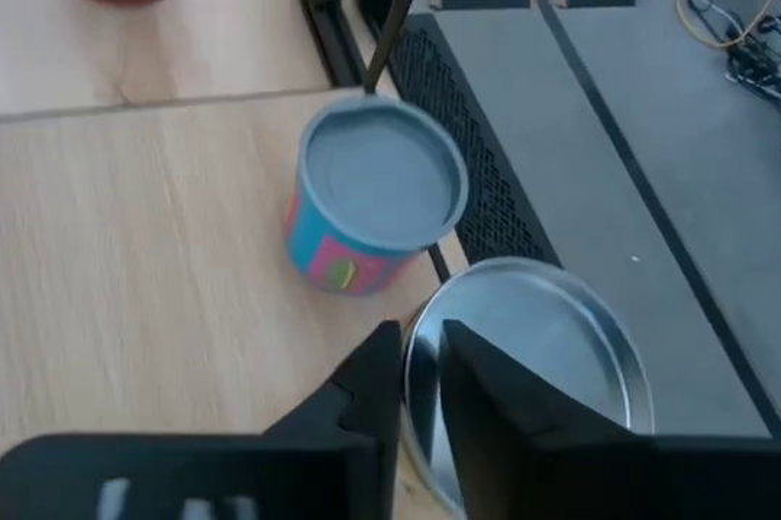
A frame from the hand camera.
If I wanted my jaws lined up with the blue-and-pink can at (378,203), how far would I slide sideways?
1.0 cm to the left.

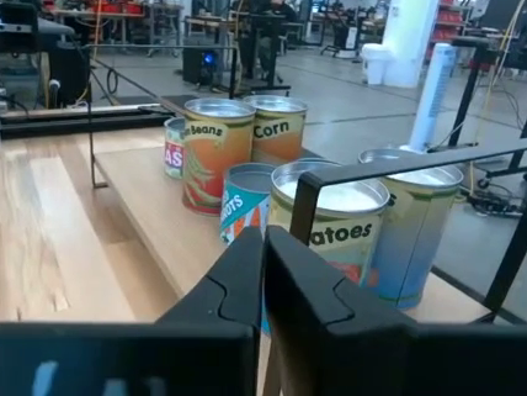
If I wanted my jaws lined up with the grey-lidded can at (171,157), how far would I slide sideways?
7.2 cm to the left.

